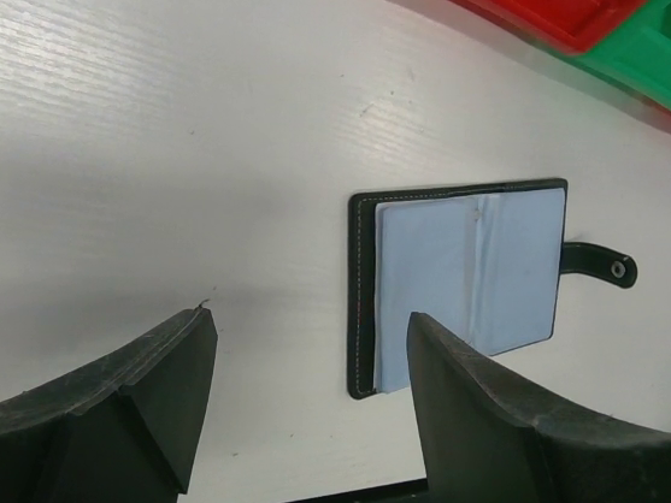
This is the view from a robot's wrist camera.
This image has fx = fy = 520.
Find the distance between the spot at pixel column 146, row 77 and the camera. A rough figure will do. Answer in a sentence. -> Relative to the camera, the spot at pixel column 146, row 77 sits at a depth of 184 mm.
How long would a straight line from the spot at pixel column 277, row 491 to the white desk at column 48, row 149 be? A rough figure will do. Answer in a sentence. -> The spot at pixel column 277, row 491 and the white desk at column 48, row 149 are 183 mm apart.
How much is the distance from the spot at pixel column 607, row 80 to the spot at pixel column 306, row 379? A rough figure will do. Answer in a sentence. -> Measured point to point, the spot at pixel column 607, row 80 and the spot at pixel column 306, row 379 are 258 mm apart.
Work out whether the white desk at column 48, row 149 or the spot at pixel column 596, row 196 is the more distant one. Answer in a sentence. -> Of the white desk at column 48, row 149 and the spot at pixel column 596, row 196, the one sitting further away is the spot at pixel column 596, row 196.
Would the spot at pixel column 277, row 491 be more than 200 mm from the camera in this shot? Return a boolean. -> True
Taking the spot at pixel column 59, row 343 as the closer one, how much farther is the spot at pixel column 446, row 43? A rough figure will do. Answer in a sentence. -> From the viewpoint, the spot at pixel column 446, row 43 is farther than the spot at pixel column 59, row 343 by approximately 69 mm.
Depth-wise, the spot at pixel column 607, row 80 or the spot at pixel column 306, row 379: which comes first? Answer in a sentence. -> Out of the spot at pixel column 607, row 80 and the spot at pixel column 306, row 379, closest to the camera is the spot at pixel column 306, row 379.
Now find how far the spot at pixel column 446, row 43 is from the spot at pixel column 146, row 77. A rough figure will do. Answer in a sentence. -> The spot at pixel column 146, row 77 and the spot at pixel column 446, row 43 sit about 144 mm from each other.
